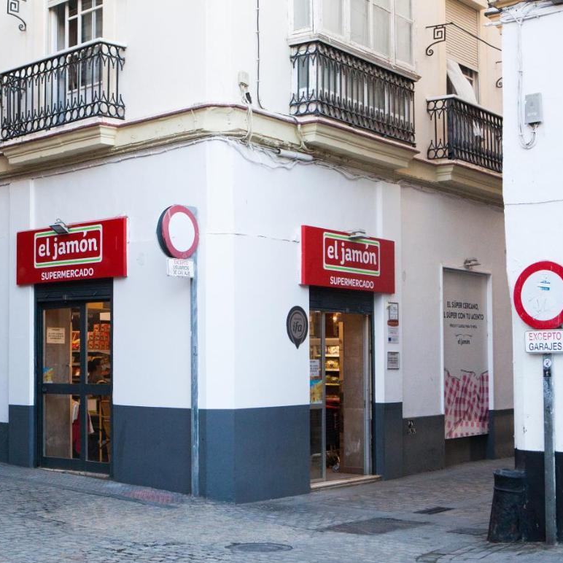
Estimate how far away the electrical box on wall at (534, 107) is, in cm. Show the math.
Endpoints: (532, 93), (533, 126)
True size: about 30.9 cm
Size in pixels = sqrt((533 - 532)^2 + (126 - 93)^2) = 33 px
Focal length: about 990 px
Distance from the camera = focal length * true size / size in pixels = 990 * 30.9 / 33 = 927.0 cm
